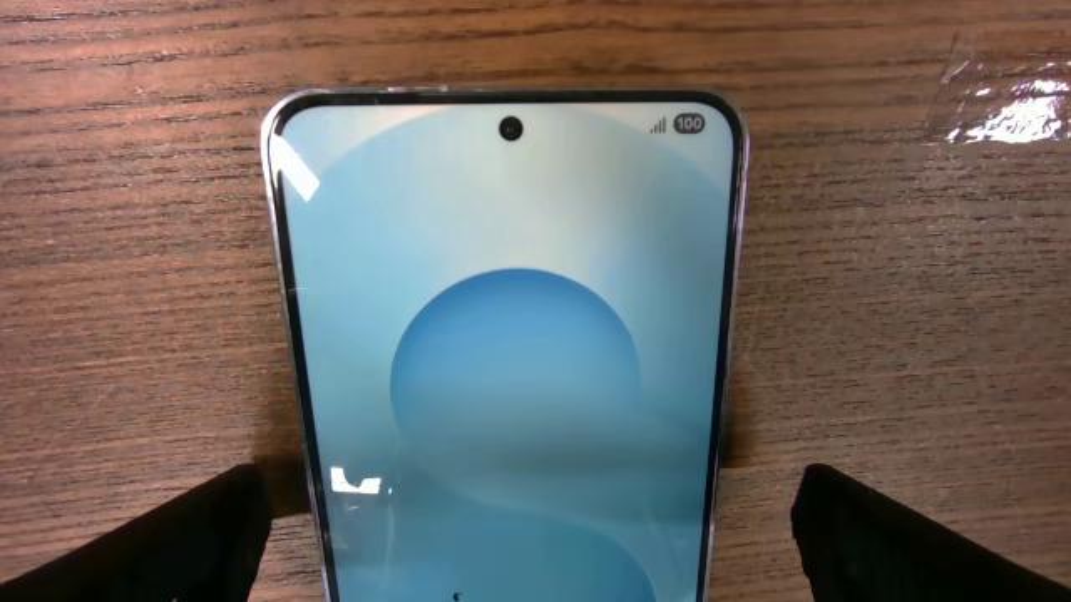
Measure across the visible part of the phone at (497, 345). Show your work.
Actual span ≈ 7.0 cm
Edges: (290, 345), (728, 345)
Span in the image = 728 - 290 = 438 px
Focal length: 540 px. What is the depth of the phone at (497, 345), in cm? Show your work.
Depth = focal length · actual span / span in the image = 540 · 7.0 / 438 = 8.6 cm
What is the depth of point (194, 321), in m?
0.089
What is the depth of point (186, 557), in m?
0.073
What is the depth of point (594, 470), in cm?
9.4
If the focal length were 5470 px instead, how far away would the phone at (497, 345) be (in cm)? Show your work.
Depth = focal length · actual span / span in the image = 5470 · 7.0 / 438 = 87.4 cm
